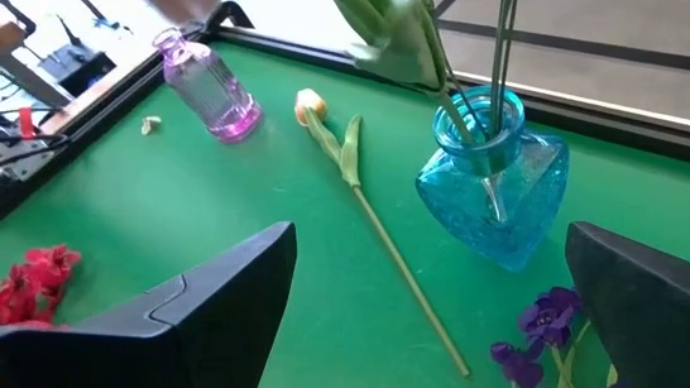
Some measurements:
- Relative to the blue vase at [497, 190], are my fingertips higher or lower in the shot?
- Lower.
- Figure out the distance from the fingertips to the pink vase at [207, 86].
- 40.1 cm.
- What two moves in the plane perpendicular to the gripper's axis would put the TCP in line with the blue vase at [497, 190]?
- Right by 3.8 cm and down by 2.6 cm.
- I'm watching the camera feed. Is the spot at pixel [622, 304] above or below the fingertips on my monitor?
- Below.
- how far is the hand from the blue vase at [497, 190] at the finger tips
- 10.8 cm.
